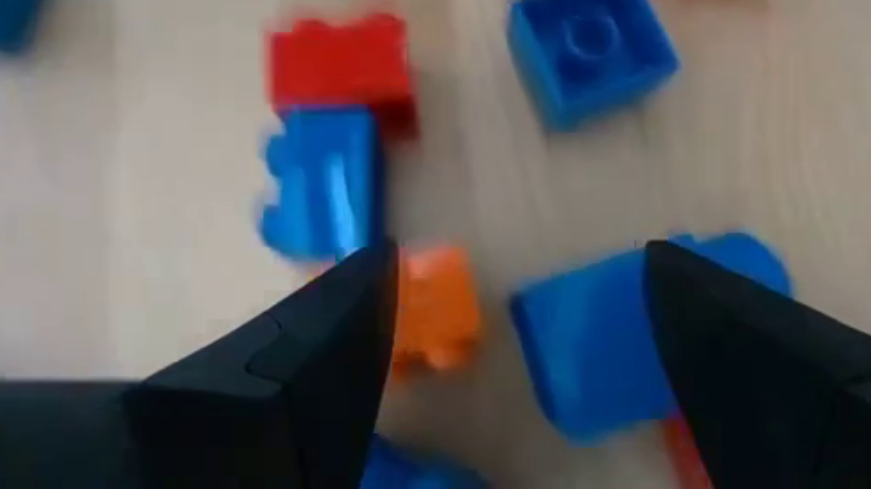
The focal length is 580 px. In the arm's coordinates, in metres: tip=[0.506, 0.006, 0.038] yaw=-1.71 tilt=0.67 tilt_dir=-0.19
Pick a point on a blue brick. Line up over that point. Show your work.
Blue brick: at (608, 334)
Where the gripper would land: (504, 298)
Offset right in the picture ≈ 0.018 m
Offset up in the picture ≈ -0.011 m
Picture right, in the arm's axes = (cos(yaw), sin(yaw)) = (cos(-1.71), sin(-1.71)) = (-0.139, -0.990)
Picture up, in the arm's axes = (-sin(yaw), cos(yaw)) = (0.990, -0.139)
Move = offset right × picture right + offset up × picture up = 0.018 × (-0.139, -0.990) + (-0.011) × (0.990, -0.139) = (-0.013, -0.016) m
Goal = tip + move = (0.506, 0.006) + (-0.013, -0.016) = (0.493, -0.010) m
Length of the move = √((-0.013)² + (-0.016)²) = 0.021 m
Lined up to begin with (within 0.02 m)? 0.021 ≥ 0.02, so no
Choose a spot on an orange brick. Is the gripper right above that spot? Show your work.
Orange brick: at (432, 301)
Where the gripper would land: (504, 298)
Offset right in the picture ≈ -0.017 m
Offset up in the picture ≈ -0.004 m
Picture right, in the arm's axes = (cos(yaw), sin(yaw)) = (cos(-1.71), sin(-1.71)) = (-0.139, -0.990)
Picture up, in the arm's axes = (-sin(yaw), cos(yaw)) = (0.990, -0.139)
Move = offset right × picture right + offset up × picture up = -0.017 × (-0.139, -0.990) + (-0.004) × (0.990, -0.139) = (-0.002, 0.017) m
Goal = tip + move = (0.506, 0.006) + (-0.002, 0.017) = (0.504, 0.023) m
Length of the move = √((-0.002)² + 0.017²) = 0.017 m
Lined up (within 0.02 m)? 0.017 < 0.02, so yes
